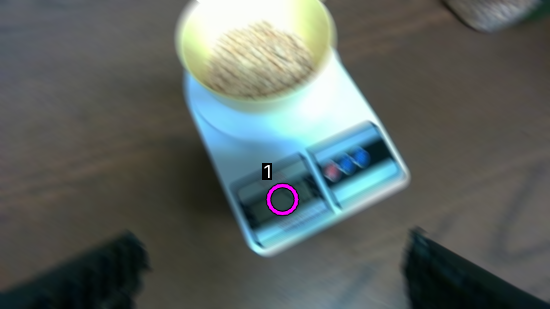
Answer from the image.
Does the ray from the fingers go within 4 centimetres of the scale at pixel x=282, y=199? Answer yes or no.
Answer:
No.
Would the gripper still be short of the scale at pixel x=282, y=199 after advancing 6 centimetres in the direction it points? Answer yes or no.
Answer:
Yes.
